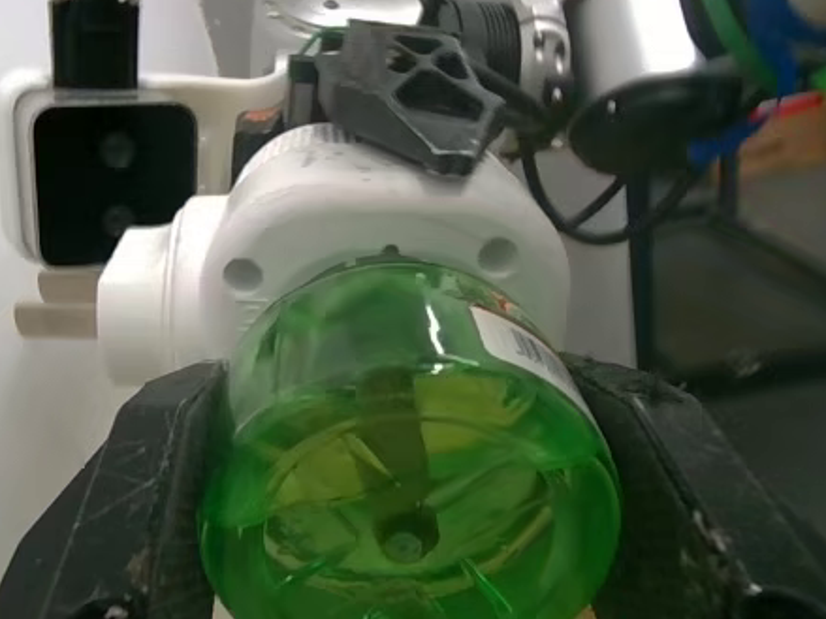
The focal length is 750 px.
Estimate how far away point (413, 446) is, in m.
0.073
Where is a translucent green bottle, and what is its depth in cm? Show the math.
Pixel: (411, 505)
Edges: (221, 437), (618, 516)
Apparent span = √((618 − 221)² + (516 − 437)²) = 405 px
Physical span ≈ 4.0 cm
Depth = focal length × physical span ÷ apparent span = 750 × 4.0 ÷ 405 = 7.4 cm
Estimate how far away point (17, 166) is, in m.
0.162
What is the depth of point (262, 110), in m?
0.179
